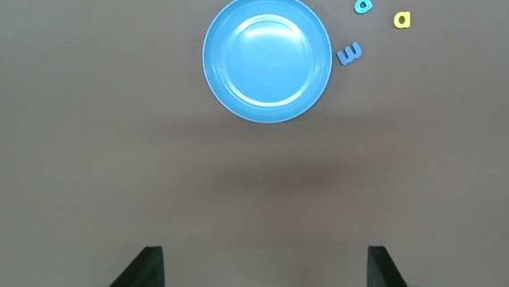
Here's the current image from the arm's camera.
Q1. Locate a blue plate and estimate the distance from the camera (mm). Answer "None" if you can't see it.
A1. (x=268, y=56), 546 mm

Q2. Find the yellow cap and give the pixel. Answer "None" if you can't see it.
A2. None

